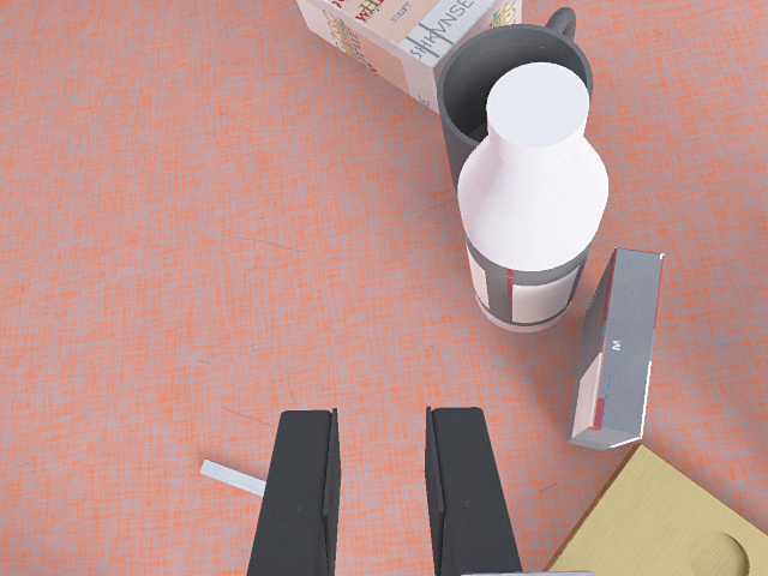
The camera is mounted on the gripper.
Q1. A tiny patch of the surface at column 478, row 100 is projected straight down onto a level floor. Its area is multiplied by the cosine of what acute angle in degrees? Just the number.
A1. 90

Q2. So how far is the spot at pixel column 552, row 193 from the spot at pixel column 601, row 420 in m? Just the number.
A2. 0.09

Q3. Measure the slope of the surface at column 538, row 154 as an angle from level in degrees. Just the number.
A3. 90

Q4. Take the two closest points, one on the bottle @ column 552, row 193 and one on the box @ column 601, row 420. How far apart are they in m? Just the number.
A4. 0.01

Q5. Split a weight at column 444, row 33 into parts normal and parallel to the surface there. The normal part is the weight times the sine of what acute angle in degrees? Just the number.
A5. 90

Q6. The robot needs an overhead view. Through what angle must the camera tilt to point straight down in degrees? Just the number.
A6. 21

